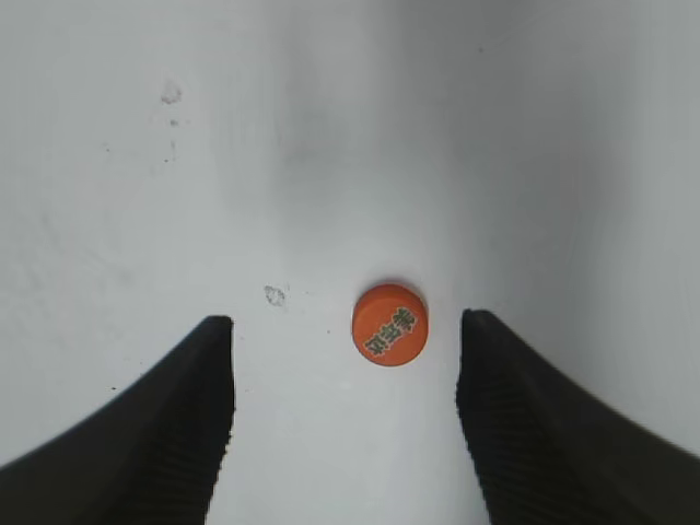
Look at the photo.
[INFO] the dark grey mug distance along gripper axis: not in view
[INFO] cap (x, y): 388,325
